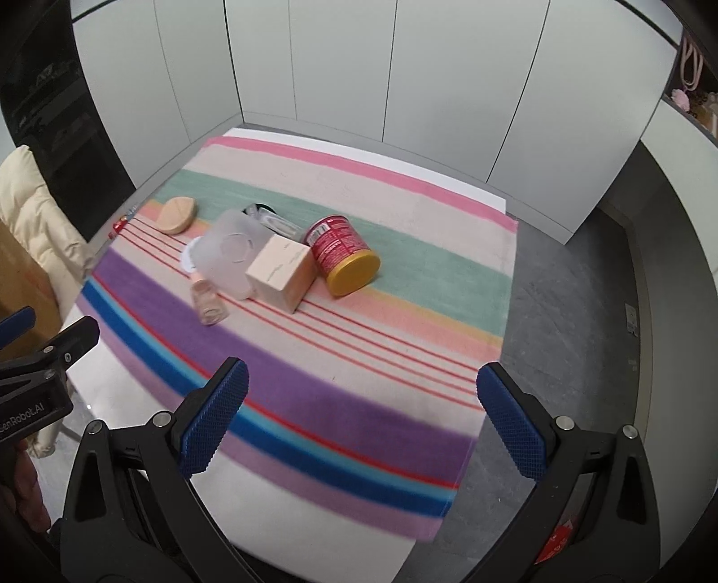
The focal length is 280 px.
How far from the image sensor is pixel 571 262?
950 millimetres

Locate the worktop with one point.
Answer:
[314, 529]

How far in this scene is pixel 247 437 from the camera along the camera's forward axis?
8.38 inches

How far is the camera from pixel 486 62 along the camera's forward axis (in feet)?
2.032

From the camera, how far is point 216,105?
3.730 feet

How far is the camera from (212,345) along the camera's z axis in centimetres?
25.5

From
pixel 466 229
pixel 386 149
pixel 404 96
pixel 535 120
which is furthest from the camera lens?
pixel 386 149

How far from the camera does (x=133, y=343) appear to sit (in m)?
0.246

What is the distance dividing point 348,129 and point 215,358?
119.2 centimetres

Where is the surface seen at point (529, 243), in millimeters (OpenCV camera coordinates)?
(704, -159, 983)

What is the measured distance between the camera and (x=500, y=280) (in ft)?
1.015

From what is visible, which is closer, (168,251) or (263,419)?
(263,419)

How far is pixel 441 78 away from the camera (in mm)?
751

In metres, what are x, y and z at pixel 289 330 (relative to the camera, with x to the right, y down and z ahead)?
(-0.071, 0.049, 0.270)

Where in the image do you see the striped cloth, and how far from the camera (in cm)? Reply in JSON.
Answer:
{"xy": [336, 403], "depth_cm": 23.5}

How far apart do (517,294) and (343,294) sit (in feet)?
2.646

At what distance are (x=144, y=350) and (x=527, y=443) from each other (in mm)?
355

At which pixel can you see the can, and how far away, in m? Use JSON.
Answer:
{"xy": [343, 249], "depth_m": 0.259}

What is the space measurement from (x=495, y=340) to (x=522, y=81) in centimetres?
88.5

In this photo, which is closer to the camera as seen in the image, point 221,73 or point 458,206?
point 458,206
